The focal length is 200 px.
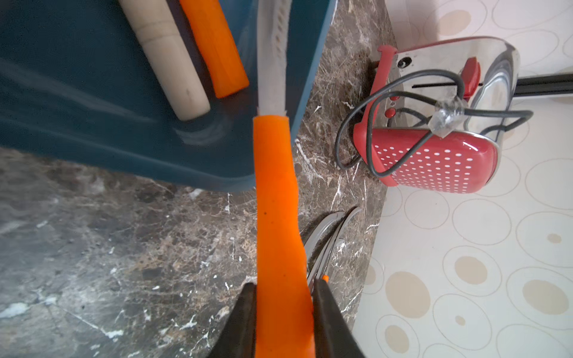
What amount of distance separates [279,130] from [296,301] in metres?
0.064

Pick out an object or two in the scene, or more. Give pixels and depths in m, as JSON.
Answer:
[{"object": "held sickle", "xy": [275, 202], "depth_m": 0.084}]

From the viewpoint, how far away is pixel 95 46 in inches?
4.27

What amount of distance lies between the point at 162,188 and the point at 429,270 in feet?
2.098

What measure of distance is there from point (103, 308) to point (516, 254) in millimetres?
707

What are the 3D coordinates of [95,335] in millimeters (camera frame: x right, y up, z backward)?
(-128, -98, -134)

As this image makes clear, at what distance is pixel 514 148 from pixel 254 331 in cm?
70.8

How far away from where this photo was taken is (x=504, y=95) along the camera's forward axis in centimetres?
27.5

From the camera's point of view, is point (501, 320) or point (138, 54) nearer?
point (138, 54)

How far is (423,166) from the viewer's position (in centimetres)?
33.5

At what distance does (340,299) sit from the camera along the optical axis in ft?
1.446

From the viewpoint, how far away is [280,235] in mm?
81

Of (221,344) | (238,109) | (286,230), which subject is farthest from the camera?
(238,109)

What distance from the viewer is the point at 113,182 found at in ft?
0.422

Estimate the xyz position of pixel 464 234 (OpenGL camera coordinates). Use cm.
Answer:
(44.8, -13.2, -50.1)

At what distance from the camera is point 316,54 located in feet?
0.478

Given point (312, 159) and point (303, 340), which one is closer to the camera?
point (303, 340)
